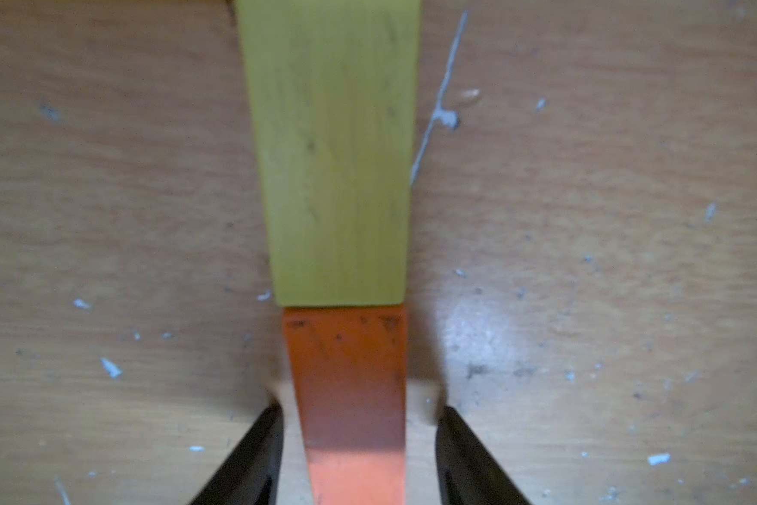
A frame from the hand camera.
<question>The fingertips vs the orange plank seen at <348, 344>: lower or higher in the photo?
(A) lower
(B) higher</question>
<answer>A</answer>
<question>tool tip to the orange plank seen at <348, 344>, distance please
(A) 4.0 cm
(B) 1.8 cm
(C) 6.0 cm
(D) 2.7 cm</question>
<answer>A</answer>
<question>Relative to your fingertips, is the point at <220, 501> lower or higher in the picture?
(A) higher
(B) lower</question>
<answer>B</answer>
